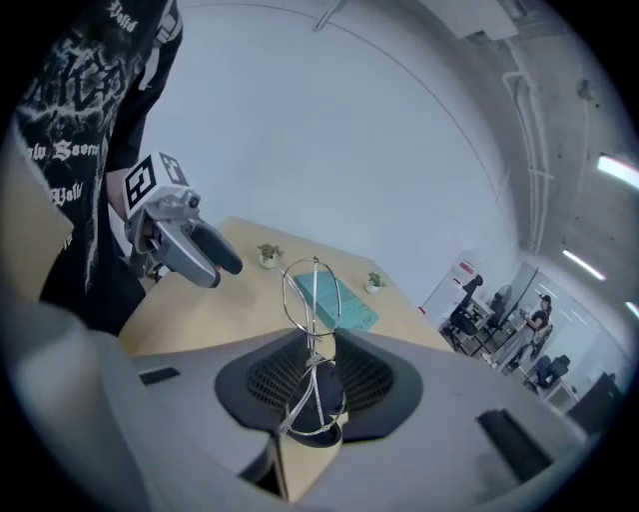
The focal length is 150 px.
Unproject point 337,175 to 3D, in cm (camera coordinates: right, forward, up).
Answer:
(10.7, 84.1, 46.1)

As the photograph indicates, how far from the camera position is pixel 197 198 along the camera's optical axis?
0.582 ft

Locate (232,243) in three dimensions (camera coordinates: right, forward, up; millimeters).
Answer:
(-338, 528, 34)

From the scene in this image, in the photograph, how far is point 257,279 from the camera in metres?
0.42

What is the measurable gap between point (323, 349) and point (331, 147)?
3.095ft

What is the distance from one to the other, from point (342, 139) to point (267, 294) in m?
0.90

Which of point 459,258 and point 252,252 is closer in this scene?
point 252,252

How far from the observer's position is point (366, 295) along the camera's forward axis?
1.985 feet

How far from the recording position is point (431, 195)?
3.413 ft

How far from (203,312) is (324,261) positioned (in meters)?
0.56

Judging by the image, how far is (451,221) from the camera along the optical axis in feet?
4.00

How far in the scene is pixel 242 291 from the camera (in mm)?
356

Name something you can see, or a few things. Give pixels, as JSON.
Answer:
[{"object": "glasses", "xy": [311, 300]}]

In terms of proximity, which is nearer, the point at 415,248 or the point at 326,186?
the point at 326,186

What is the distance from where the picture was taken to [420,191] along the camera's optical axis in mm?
1005

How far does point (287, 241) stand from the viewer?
0.78m

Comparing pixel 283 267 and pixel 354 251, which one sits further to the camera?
pixel 354 251

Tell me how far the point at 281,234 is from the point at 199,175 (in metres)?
0.60
